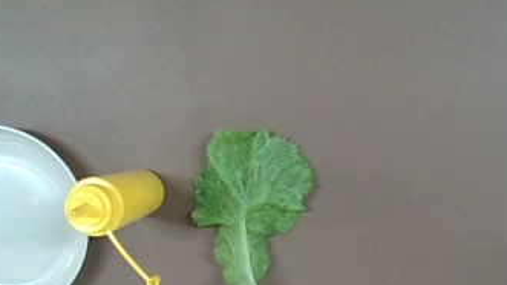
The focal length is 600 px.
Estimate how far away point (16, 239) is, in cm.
61.9
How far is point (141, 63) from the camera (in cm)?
59.1
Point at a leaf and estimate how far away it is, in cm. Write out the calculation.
Position in the image: (255, 186)
Edges: (216, 261), (276, 135)
Size in pixels = √((276 − 216)² + (261 − 135)²) = 140 px
Actual size ≈ 13.9 cm
Depth = focal length × actual size / size in pixels = 600 × 13.9 / 140 = 59.6 cm
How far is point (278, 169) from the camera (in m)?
0.587
